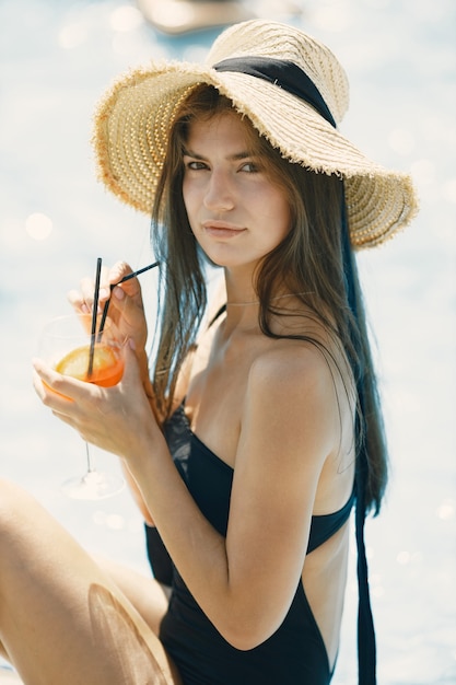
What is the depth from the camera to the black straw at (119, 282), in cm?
194.7
